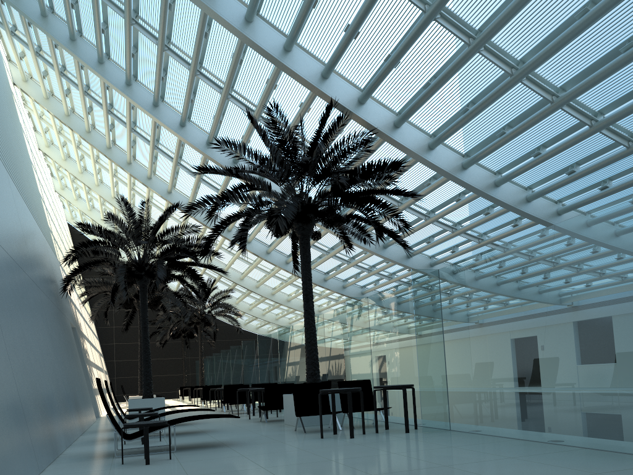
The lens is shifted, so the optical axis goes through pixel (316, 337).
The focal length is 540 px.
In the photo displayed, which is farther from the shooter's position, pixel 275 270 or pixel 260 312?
pixel 260 312

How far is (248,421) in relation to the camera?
13.2 m

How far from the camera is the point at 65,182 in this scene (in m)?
32.2

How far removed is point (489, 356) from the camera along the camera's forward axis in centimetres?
772

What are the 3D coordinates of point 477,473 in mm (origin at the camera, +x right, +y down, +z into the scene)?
(1505, 1266, 5036)

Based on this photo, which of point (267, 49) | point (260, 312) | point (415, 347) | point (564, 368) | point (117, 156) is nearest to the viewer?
point (564, 368)

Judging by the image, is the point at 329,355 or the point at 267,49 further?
the point at 329,355

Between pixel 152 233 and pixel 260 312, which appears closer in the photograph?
pixel 152 233

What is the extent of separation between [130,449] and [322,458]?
3655mm

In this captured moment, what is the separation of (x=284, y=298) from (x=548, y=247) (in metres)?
24.0

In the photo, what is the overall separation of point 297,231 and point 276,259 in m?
12.1

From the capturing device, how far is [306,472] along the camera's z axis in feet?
18.4

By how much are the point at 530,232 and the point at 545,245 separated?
392 inches

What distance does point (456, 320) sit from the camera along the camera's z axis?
848cm

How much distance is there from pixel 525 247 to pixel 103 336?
1438 inches

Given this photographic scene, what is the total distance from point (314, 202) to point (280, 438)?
5323 millimetres

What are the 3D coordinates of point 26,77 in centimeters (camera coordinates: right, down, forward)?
(-1133, -1018, 2109)

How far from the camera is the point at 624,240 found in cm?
558

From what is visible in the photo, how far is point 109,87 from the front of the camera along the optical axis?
17608 mm

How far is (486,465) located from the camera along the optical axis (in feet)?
17.8

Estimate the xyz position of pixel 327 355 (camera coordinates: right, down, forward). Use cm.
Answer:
(28, 46, 1408)

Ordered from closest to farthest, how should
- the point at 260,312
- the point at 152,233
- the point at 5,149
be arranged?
the point at 5,149, the point at 152,233, the point at 260,312

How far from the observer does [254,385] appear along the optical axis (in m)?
18.2
